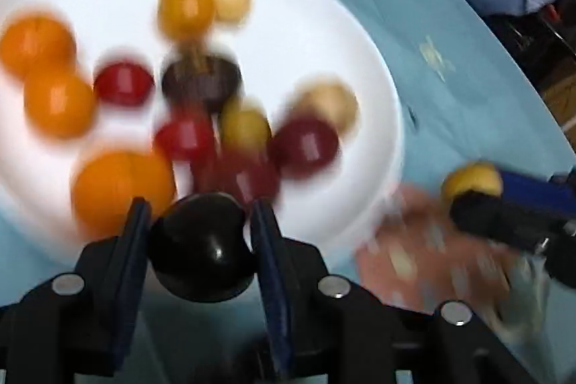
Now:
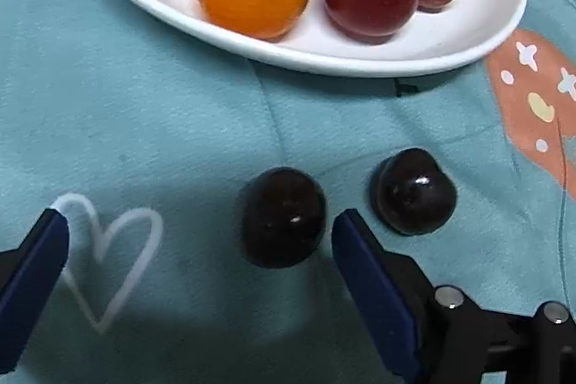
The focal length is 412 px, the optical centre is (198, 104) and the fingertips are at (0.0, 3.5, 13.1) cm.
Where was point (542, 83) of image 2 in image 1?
[408, 238]
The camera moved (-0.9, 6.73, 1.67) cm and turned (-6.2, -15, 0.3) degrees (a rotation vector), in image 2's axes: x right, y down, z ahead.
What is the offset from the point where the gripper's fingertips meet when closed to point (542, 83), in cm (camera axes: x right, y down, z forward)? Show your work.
In image 1: (408, 238)
Lens distortion: too large to triangulate
Estimated depth ≈ 16.2 cm
Right of the camera ≈ 18.4 cm
Down from the camera ≈ -1.1 cm
Offset = (right, down, depth) - fingertips = (18.4, -1.1, 16.2) - (0.0, 3.5, 13.1) = (18.4, -4.6, 3.1) cm
Between the fingers? no
